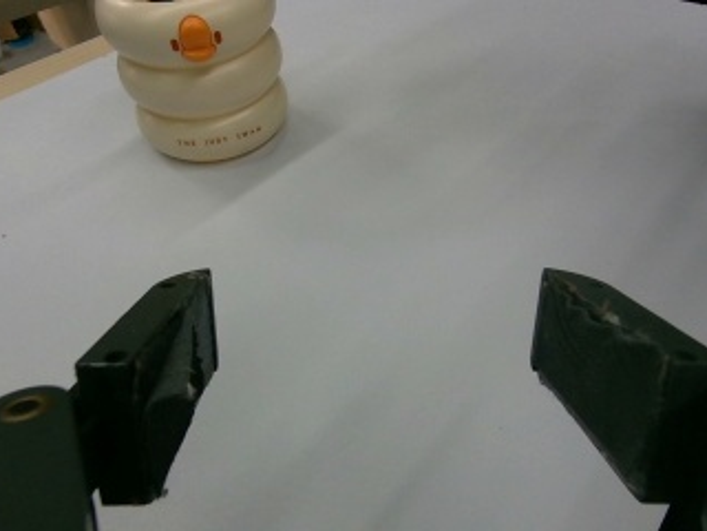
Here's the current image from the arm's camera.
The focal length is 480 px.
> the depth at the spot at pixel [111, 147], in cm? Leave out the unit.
33.0
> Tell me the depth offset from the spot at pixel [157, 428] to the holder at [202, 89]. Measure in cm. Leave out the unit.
19.9
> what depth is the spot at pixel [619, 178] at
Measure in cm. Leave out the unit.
30.1
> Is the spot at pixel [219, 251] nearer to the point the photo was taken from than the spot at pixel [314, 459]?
No
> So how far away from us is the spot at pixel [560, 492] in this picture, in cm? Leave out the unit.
17.9
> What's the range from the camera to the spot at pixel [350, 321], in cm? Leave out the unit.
23.0
